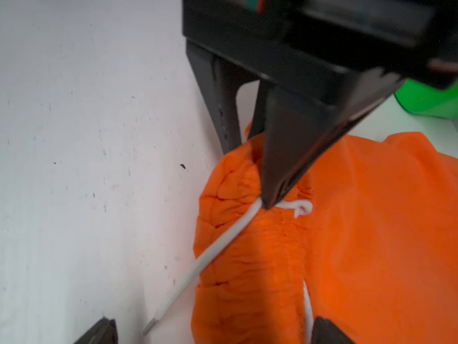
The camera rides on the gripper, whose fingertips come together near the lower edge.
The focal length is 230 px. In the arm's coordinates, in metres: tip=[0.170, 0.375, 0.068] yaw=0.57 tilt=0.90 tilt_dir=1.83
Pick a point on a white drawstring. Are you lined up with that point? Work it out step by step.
White drawstring: pixel (210, 250)
Spot straight below the gripper: (178, 320)
Offset right in the image ≈ 0.004 m
Offset up in the image ≈ 0.034 m
Image right, in the arm's axes = (cos(yaw), sin(yaw)) = (cos(0.57), sin(0.57)) = (0.842, 0.540)
Image up, in the arm's axes = (-sin(yaw), cos(yaw)) = (-0.540, 0.842)
Move = offset right · image right + offset up · image up = 0.004 · (0.842, 0.540) + 0.034 · (-0.540, 0.842) = (-0.015, 0.031) m
Goal = tip + move = (0.170, 0.375) + (-0.015, 0.031) = (0.155, 0.406) m
Length of the move = √((-0.015)² + 0.031²) = 0.034 m
Lined up (within 0.02 m)? 0.034 ≥ 0.02, so no
